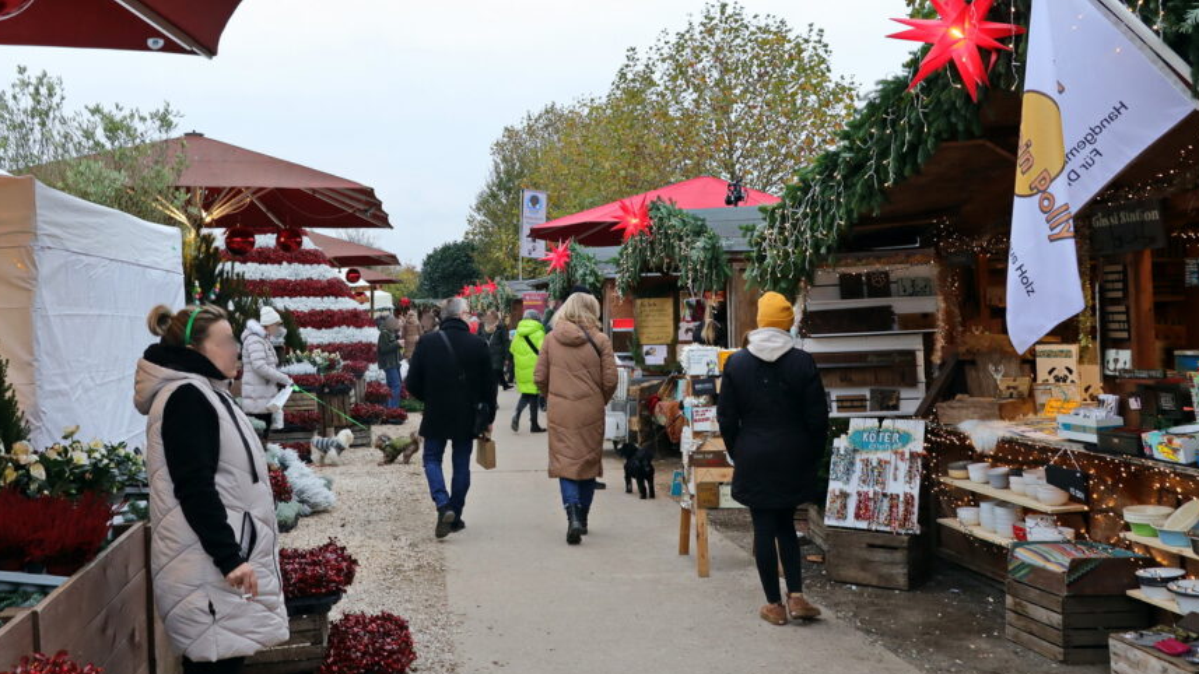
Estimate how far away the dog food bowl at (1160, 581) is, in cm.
451.2
